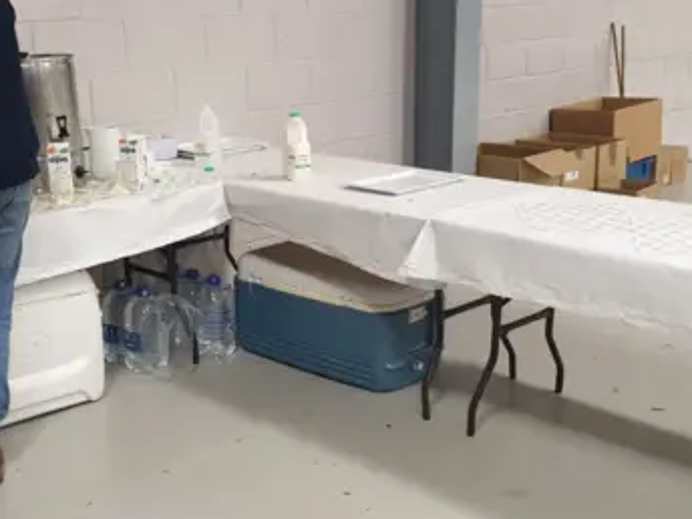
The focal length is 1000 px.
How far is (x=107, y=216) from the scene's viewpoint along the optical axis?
9.15ft

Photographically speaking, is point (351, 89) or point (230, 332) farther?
point (351, 89)

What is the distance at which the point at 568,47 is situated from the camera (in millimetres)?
5717

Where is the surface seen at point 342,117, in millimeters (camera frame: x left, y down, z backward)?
(15, -627, -4431)

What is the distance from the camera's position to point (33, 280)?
2694 millimetres

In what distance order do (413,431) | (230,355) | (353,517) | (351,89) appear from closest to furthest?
(353,517) < (413,431) < (230,355) < (351,89)

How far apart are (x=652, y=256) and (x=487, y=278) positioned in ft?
1.42

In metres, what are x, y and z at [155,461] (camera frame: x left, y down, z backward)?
(0.50, 0.53, -2.64)

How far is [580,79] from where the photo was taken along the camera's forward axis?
588cm

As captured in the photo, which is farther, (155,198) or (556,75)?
(556,75)

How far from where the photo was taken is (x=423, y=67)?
15.5 feet

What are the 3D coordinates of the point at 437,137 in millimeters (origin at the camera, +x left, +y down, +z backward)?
(-429, -573, -4736)

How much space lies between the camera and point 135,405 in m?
2.99

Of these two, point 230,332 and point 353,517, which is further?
point 230,332

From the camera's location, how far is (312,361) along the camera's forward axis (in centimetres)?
325

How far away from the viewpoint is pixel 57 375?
9.44ft

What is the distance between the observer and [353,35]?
14.4 ft

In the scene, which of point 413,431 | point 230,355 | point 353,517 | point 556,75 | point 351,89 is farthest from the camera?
point 556,75

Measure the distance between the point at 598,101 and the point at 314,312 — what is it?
11.1 feet

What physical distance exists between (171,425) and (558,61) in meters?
3.63

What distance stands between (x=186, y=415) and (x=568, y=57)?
3.67 metres

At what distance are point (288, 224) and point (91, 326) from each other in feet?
2.14

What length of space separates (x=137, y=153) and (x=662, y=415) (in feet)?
5.67
